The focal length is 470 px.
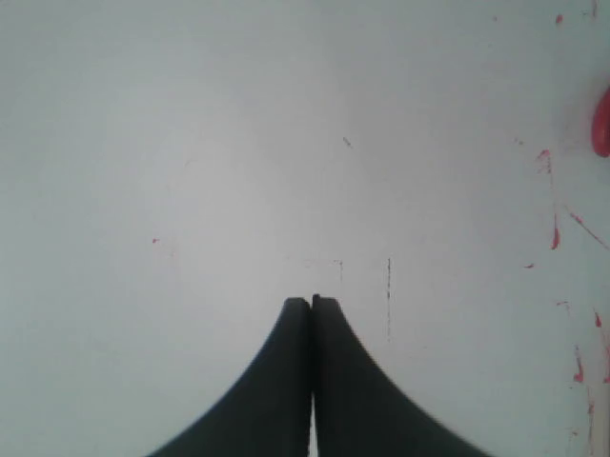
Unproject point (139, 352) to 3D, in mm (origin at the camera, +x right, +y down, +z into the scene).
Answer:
(-76, 68, 220)

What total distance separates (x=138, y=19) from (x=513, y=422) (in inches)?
9.14

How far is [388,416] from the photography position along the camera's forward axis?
2.69 inches

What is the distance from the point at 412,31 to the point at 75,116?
134 millimetres

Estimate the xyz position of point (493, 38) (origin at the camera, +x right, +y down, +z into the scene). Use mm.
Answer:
(67, -59, 167)

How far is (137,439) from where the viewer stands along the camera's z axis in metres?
0.234

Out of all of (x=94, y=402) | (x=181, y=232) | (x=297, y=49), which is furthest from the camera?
(x=94, y=402)

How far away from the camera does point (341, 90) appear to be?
17.7cm

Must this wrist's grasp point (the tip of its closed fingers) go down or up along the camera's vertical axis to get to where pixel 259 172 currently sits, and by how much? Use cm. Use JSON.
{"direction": "up", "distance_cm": 4.6}

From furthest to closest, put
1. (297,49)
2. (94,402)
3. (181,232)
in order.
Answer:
(94,402), (181,232), (297,49)

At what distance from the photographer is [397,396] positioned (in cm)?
7.4

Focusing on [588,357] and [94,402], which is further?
[94,402]

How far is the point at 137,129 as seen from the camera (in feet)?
0.621

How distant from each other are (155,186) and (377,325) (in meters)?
0.113

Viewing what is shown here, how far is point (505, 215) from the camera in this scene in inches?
7.32

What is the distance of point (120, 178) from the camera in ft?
0.643

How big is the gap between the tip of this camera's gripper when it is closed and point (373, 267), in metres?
0.085

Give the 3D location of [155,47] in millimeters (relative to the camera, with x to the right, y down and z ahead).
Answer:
(-56, -61, 179)

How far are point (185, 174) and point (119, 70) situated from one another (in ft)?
0.152

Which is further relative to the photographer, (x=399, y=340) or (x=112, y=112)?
(x=399, y=340)

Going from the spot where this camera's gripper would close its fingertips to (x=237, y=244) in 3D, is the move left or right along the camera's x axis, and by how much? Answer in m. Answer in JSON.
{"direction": "left", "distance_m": 0.030}

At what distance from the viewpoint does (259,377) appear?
8.0 centimetres

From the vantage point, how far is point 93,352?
222 mm

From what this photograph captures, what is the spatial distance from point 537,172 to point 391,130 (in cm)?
5.8

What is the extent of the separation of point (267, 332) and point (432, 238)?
0.084 metres

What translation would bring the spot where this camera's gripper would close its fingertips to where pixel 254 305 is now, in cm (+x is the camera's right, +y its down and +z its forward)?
(-2.3, 1.2, 8.9)

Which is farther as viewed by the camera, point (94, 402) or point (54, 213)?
point (94, 402)
